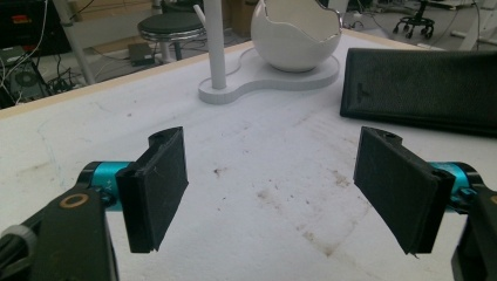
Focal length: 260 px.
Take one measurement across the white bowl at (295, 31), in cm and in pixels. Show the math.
Actual size ≈ 12.4 cm
Edges: (251, 36), (339, 36)
Size in pixels = 339 − 251 = 88 px
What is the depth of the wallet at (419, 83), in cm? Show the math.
Actual size ≈ 9.2 cm
Edges: (418, 125), (420, 50)
Size in pixels = √((420 − 418)² + (125 − 50)²) = 75 px
Depth = focal length × actual size ÷ size in pixels = 260 × 9.2 ÷ 75 = 31.9 cm
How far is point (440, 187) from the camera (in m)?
0.068
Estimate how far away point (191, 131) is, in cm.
29.4
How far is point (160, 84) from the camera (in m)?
0.387
